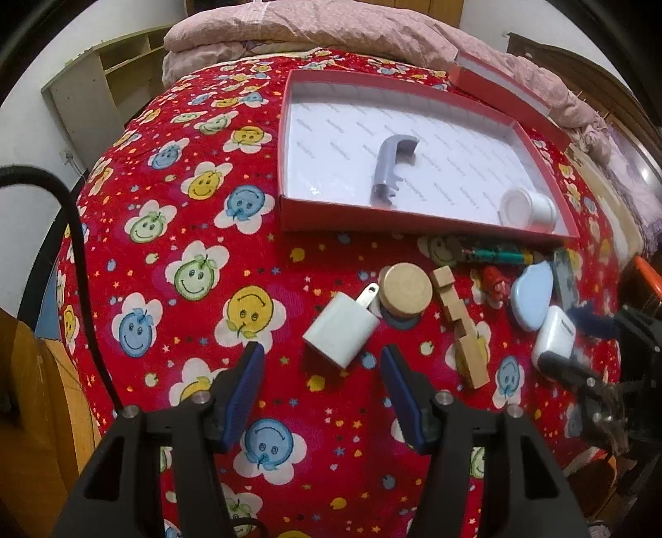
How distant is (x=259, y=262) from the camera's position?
0.477ft

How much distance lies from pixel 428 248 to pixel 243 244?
11.8 cm

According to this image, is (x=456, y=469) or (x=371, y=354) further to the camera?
(x=371, y=354)

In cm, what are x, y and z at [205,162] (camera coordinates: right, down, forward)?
(-9.1, -9.5, 16.8)

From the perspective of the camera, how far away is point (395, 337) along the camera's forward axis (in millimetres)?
135

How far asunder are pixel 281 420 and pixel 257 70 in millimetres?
475

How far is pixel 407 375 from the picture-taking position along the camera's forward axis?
0.297 feet

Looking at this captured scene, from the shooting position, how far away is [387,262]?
5.91 inches

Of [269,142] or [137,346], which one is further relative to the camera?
[269,142]

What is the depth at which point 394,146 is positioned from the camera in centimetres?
16.1

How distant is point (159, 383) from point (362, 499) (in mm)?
130

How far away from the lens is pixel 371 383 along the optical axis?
126 mm

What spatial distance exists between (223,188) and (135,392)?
146 mm

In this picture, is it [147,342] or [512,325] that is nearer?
[147,342]

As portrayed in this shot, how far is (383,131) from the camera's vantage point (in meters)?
0.192

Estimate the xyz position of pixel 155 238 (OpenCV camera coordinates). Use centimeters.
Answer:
(-11.1, -3.0, 14.3)

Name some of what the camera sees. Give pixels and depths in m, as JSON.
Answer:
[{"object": "round disc", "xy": [406, 285], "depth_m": 0.135}, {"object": "jointed block", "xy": [461, 326], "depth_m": 0.130}, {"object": "white charger plug", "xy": [341, 328], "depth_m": 0.113}, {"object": "bedspread", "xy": [173, 231], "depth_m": 0.147}]

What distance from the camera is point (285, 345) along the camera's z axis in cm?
13.1
